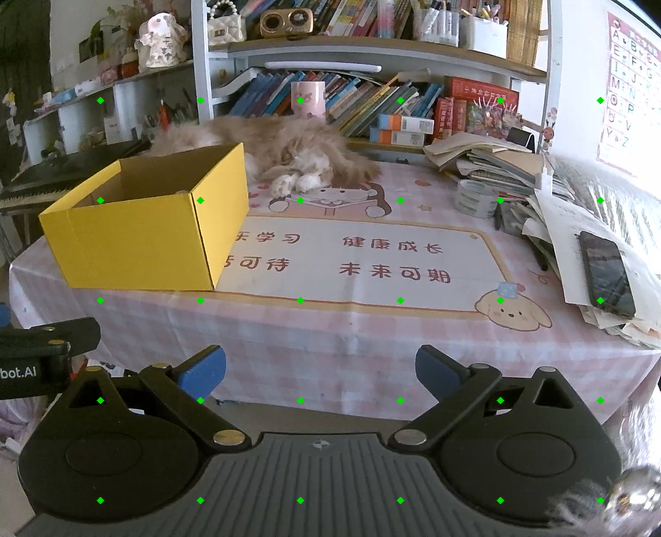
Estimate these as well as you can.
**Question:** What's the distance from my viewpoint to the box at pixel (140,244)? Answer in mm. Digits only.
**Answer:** 296

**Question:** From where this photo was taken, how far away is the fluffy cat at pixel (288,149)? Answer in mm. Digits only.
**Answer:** 597

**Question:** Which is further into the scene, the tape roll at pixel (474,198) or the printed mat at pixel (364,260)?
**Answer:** tape roll

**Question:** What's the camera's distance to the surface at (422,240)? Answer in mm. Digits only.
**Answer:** 432

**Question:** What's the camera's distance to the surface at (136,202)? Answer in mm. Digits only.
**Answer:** 265

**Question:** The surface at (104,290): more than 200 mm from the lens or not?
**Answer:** Yes

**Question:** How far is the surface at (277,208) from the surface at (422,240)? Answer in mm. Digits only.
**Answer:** 244

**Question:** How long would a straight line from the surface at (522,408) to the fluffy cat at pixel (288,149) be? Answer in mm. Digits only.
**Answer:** 622

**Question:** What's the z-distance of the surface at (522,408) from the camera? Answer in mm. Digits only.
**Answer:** 58

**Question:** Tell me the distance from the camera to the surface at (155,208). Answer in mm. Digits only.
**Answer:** 271

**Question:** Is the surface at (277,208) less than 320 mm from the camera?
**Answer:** No

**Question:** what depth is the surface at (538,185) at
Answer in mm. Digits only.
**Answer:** 492

